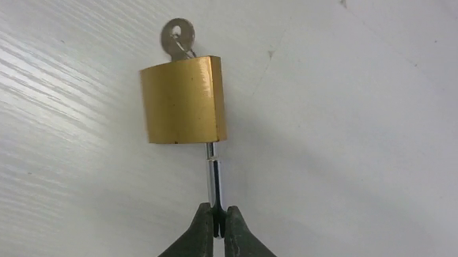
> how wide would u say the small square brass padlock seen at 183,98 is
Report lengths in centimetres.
Approximately 4.1 centimetres.
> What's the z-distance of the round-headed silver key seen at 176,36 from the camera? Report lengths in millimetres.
Approximately 172 millimetres.
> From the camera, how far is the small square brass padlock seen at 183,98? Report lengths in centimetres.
Approximately 14.6 centimetres.
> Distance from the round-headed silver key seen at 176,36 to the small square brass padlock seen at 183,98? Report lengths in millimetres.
Approximately 49 millimetres.
